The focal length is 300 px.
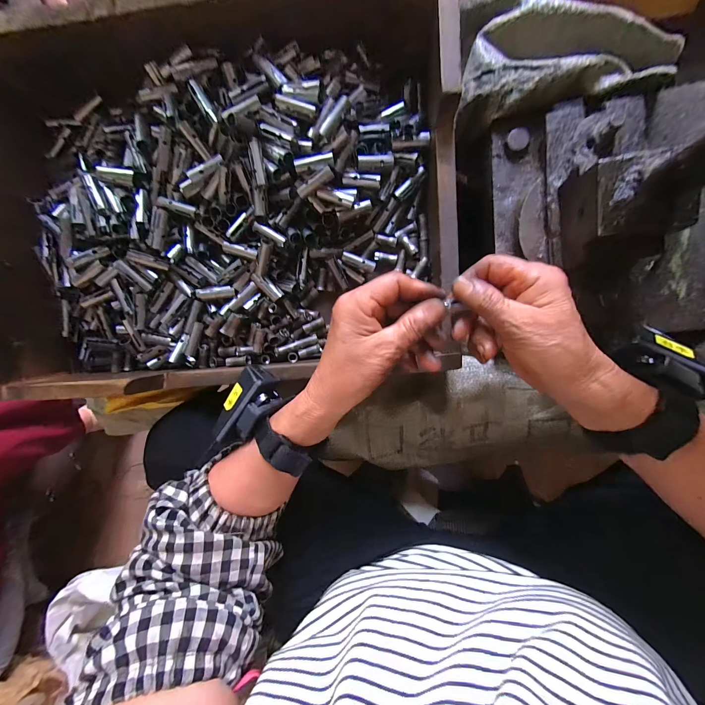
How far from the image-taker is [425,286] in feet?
0.75

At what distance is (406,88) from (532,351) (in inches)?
10.60

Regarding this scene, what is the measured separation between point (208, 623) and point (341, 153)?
397 millimetres

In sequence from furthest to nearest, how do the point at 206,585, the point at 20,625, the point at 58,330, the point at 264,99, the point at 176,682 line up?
the point at 20,625 → the point at 58,330 → the point at 264,99 → the point at 206,585 → the point at 176,682

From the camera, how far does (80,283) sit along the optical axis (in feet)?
1.02

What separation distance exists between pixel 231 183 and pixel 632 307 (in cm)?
37.8

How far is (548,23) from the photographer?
25.9 centimetres

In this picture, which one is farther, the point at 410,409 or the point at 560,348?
the point at 410,409

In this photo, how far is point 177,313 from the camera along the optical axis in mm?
324

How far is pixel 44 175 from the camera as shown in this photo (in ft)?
1.09

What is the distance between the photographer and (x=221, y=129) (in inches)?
10.93

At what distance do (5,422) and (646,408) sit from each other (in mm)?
986

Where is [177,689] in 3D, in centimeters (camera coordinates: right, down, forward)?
(-10.9, 21.0, 18.9)

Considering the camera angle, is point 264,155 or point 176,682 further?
point 264,155

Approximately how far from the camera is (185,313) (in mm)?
327

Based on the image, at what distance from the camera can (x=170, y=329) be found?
0.32m

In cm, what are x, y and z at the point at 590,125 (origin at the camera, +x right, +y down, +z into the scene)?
(19.8, -18.9, 25.3)

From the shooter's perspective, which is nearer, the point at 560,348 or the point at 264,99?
the point at 560,348

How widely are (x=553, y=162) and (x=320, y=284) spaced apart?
24.2cm

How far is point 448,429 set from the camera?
13.38 inches

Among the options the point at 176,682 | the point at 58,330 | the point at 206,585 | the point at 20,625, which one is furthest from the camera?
the point at 20,625

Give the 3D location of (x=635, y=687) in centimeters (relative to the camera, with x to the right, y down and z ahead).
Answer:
(16.2, 19.3, 17.4)

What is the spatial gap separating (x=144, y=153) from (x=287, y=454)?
1.027ft
